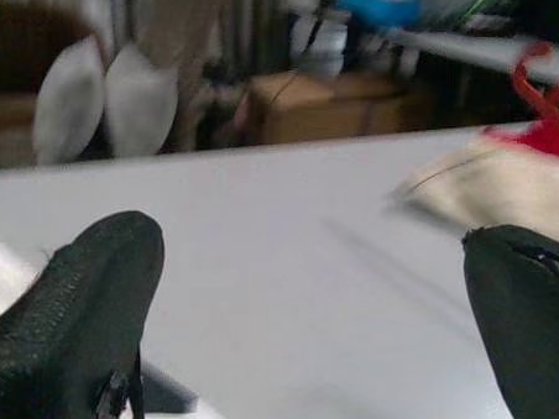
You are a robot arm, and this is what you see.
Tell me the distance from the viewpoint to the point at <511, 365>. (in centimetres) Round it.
9 centimetres

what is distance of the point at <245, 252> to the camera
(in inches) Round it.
14 inches

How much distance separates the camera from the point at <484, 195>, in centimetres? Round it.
39 centimetres

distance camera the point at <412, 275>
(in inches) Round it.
13 inches

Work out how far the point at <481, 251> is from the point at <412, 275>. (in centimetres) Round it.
25 centimetres

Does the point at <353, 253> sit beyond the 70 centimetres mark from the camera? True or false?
False

